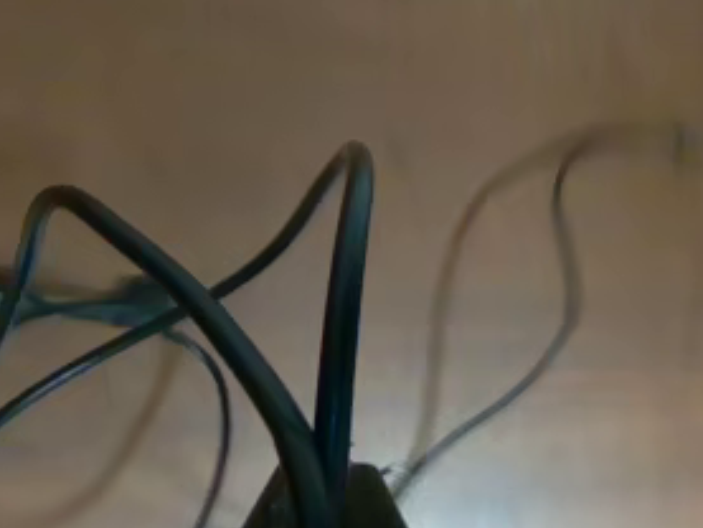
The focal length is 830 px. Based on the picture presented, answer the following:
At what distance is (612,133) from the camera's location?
433mm

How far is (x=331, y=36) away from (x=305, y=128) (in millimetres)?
42

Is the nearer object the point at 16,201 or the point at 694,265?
the point at 16,201

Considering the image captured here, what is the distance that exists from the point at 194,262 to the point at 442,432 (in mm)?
140

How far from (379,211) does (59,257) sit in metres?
0.134

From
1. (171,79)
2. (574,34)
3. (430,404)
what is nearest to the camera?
(171,79)

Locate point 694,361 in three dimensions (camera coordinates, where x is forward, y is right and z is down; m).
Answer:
(0.466, 0.192, 0.054)

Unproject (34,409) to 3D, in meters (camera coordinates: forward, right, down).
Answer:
(0.280, -0.107, 0.049)

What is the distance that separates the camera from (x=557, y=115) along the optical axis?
0.410 meters

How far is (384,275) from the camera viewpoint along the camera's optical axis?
35.6 cm

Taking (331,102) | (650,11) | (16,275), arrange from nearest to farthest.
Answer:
1. (16,275)
2. (331,102)
3. (650,11)

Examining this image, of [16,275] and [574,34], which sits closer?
[16,275]

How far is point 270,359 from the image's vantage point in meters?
0.326

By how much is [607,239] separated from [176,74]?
0.794ft

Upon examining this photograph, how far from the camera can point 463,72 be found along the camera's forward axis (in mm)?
379

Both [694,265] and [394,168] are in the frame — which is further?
[694,265]

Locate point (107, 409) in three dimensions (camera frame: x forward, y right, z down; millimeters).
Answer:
(294, -86, 51)

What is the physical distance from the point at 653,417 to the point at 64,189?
0.329m

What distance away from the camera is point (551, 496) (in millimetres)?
408

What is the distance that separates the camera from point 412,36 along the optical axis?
1.191 ft

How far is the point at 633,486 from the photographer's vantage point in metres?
0.439

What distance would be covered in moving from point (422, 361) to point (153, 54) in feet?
0.565

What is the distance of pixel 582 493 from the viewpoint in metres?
0.419
